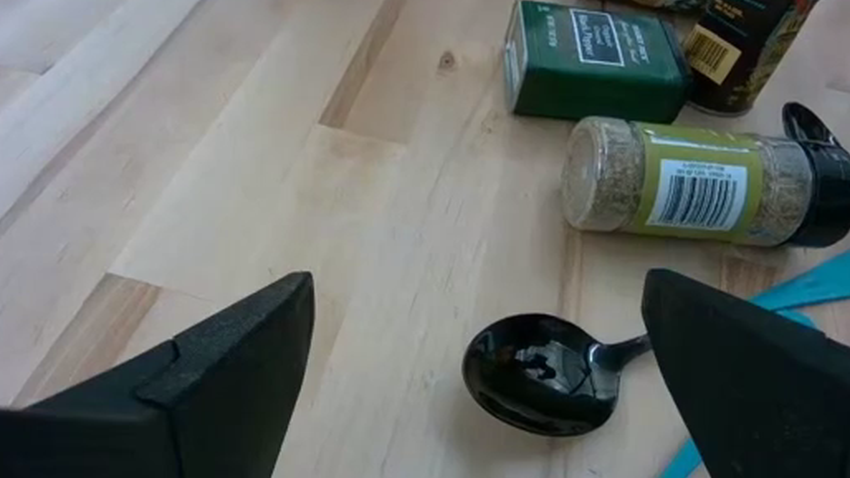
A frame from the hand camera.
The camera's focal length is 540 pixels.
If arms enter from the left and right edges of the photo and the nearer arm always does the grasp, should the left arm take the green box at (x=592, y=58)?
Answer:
no
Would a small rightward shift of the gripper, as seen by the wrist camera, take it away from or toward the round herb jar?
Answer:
toward
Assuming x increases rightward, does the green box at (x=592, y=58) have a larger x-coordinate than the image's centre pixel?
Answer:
yes
